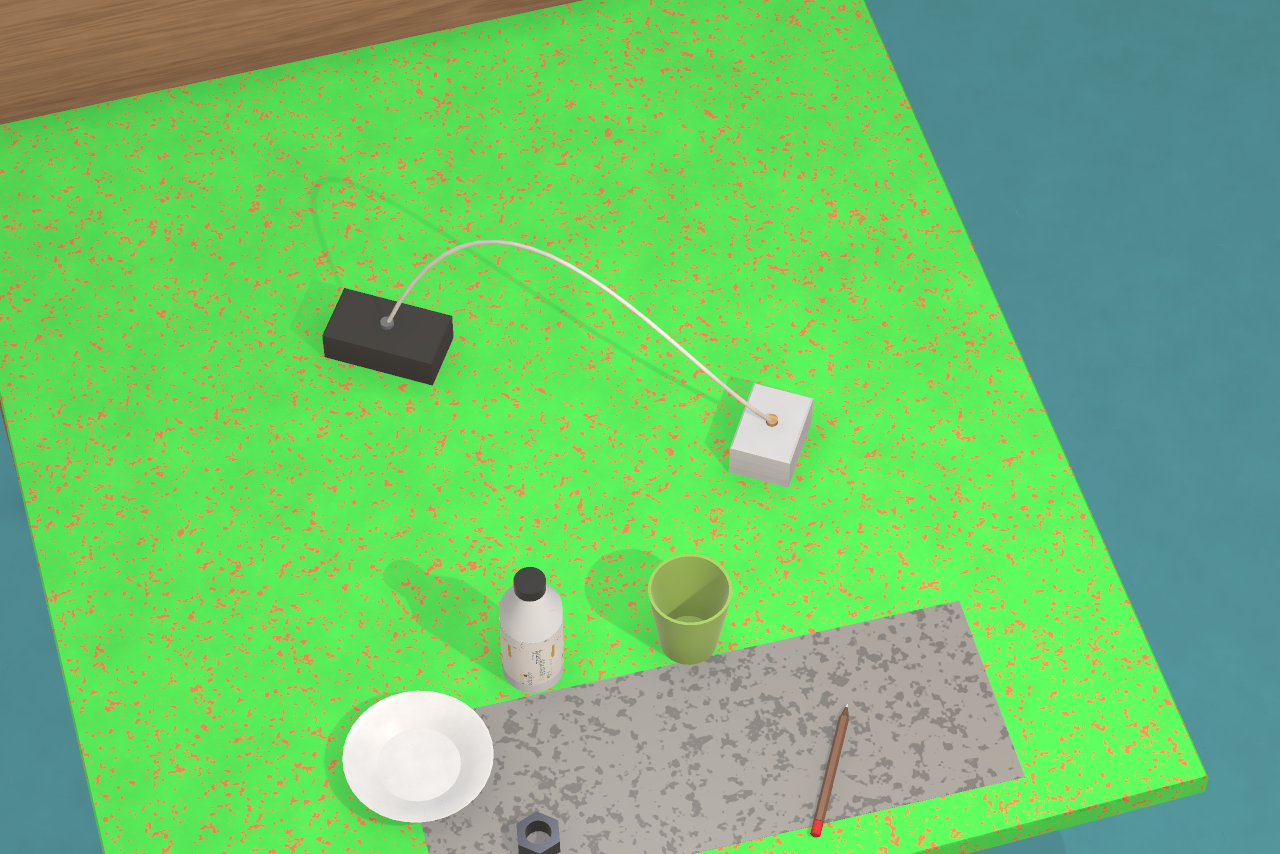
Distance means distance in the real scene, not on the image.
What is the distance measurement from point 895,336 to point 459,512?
49.1 cm

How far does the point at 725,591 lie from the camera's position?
322.4 centimetres

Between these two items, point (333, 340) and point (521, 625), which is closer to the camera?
point (521, 625)

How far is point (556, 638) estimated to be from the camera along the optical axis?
10.464 ft

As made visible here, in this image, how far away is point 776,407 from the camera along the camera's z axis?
11.104ft

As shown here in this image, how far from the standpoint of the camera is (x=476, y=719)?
3.206 m

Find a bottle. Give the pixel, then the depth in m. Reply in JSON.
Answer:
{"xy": [531, 632], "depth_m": 3.159}

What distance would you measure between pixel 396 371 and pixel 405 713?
0.402 m

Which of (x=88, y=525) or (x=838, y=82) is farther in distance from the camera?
(x=838, y=82)

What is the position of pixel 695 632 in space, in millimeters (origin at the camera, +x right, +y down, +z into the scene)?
(52, 193, 3200)

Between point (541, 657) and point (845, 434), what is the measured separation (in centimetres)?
42.8

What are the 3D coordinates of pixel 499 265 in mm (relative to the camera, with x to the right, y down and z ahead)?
(-146, -168, 3543)

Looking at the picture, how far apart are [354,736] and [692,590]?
352 mm

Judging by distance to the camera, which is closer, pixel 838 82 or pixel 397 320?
pixel 397 320

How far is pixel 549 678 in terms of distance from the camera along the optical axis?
3235mm

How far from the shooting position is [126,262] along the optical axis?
11.623 feet

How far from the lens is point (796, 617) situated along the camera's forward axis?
10.818ft

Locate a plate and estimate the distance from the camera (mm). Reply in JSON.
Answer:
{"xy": [418, 756], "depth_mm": 3201}

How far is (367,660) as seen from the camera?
3.267 meters
